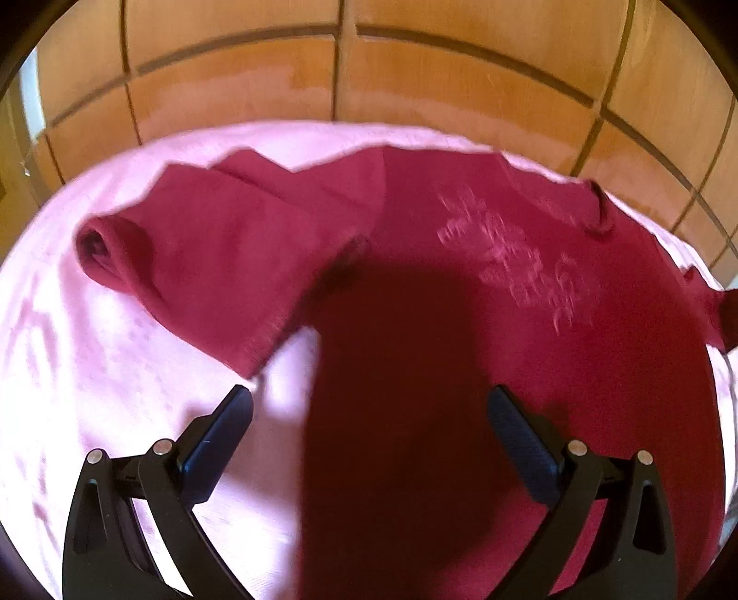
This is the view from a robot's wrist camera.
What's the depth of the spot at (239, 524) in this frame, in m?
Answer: around 0.085 meters
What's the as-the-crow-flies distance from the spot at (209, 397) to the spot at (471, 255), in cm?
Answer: around 16.8 centimeters
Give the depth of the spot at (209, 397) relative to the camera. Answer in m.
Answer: around 0.113 meters
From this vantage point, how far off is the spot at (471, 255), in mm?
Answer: around 170 millimeters
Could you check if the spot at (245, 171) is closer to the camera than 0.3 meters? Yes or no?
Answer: yes
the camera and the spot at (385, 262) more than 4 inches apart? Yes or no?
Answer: yes
